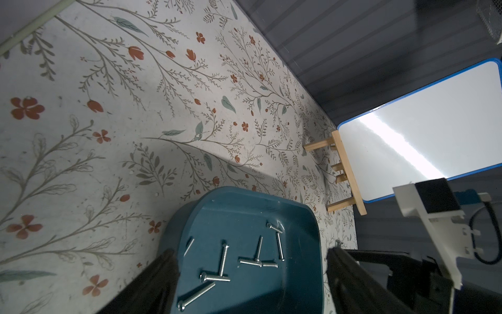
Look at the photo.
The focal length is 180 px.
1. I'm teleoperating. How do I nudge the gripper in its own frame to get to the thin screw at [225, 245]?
Left by 3.0 cm / down by 10.4 cm / forward by 8.7 cm
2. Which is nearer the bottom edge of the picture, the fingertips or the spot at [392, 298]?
The spot at [392, 298]
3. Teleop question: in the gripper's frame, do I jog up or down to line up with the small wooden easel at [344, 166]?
Down
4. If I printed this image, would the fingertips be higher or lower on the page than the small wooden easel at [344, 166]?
Lower
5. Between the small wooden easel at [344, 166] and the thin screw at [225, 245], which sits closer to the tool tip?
The thin screw
